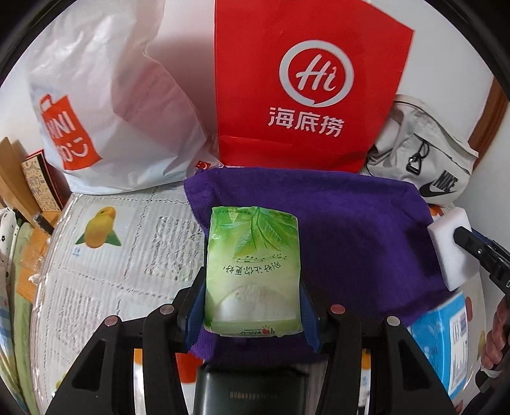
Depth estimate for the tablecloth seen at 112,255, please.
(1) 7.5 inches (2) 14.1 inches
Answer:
1
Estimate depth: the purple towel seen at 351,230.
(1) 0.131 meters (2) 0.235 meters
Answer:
2
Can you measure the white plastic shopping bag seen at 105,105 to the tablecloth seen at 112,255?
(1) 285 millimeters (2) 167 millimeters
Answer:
2
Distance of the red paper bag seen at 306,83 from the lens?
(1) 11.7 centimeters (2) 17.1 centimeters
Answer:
2
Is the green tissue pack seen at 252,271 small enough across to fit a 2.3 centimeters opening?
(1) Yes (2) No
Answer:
2
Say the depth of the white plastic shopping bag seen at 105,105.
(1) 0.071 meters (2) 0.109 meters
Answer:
2
